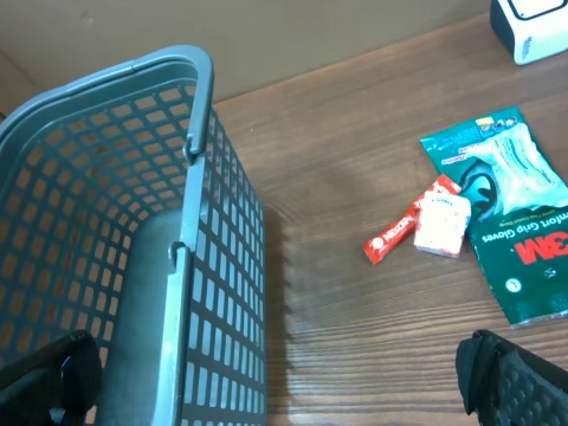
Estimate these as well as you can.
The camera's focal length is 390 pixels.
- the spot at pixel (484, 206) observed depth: 483 mm
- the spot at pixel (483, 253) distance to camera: 462 mm
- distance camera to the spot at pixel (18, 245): 455 mm
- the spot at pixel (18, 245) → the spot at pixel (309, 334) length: 372 mm
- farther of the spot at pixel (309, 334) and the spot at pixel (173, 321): The spot at pixel (309, 334)
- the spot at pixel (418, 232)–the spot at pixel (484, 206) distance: 90 mm
